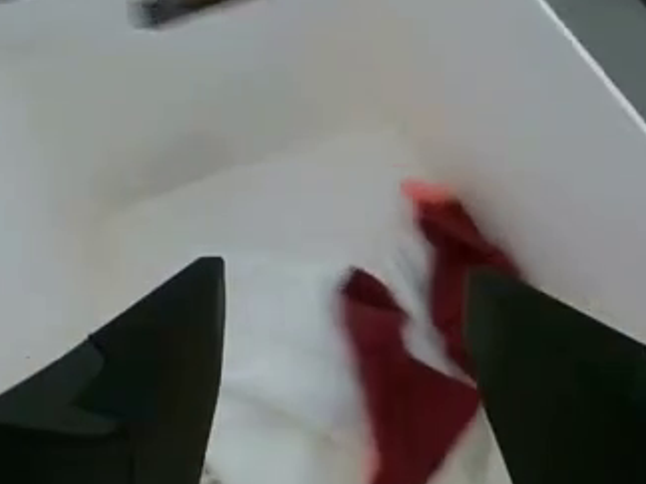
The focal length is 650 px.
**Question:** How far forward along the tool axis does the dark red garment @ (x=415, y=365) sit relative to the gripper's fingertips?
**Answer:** 21.2 centimeters

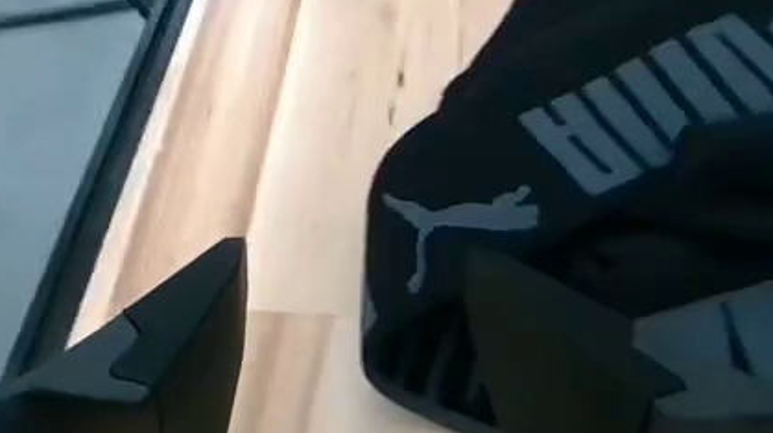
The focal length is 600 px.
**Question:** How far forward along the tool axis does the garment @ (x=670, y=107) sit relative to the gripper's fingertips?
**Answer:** 2.1 centimeters

